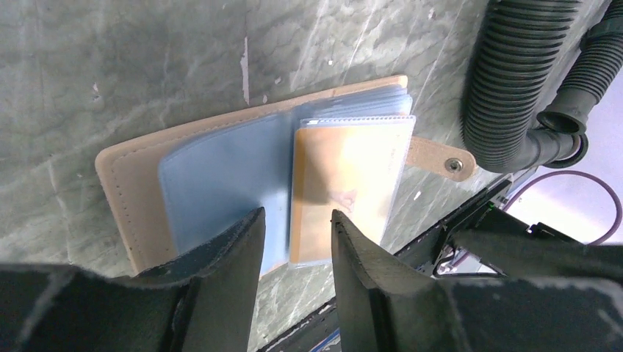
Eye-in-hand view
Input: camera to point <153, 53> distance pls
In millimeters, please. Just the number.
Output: 95
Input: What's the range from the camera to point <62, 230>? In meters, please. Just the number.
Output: 0.102
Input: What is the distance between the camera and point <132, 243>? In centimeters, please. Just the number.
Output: 11.9
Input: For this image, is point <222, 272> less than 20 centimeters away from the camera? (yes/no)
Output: Yes.
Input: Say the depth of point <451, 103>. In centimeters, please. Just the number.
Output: 24.1
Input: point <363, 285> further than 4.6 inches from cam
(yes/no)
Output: No.
